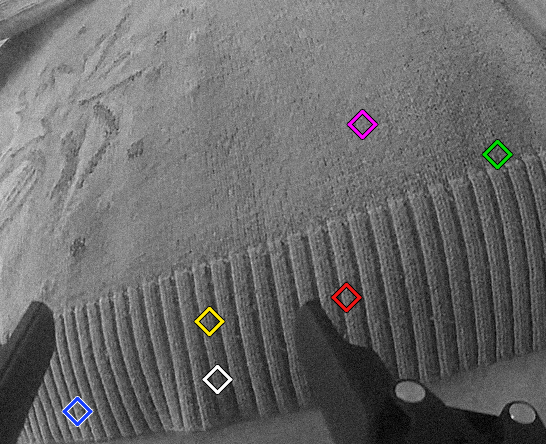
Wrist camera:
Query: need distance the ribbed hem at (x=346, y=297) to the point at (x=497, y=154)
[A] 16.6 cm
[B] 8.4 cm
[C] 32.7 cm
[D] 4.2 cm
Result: B
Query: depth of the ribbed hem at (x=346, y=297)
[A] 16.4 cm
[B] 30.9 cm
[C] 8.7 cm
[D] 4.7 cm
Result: A
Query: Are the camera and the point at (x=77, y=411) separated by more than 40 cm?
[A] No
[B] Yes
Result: A
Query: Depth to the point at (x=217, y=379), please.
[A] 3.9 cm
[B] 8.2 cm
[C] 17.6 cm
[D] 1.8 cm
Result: C
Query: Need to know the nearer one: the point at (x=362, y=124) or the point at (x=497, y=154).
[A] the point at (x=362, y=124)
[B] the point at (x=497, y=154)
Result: B
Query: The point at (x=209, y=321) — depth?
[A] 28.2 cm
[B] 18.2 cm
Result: B
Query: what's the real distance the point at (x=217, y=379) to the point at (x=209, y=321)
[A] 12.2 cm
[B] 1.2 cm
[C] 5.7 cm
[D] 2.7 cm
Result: D
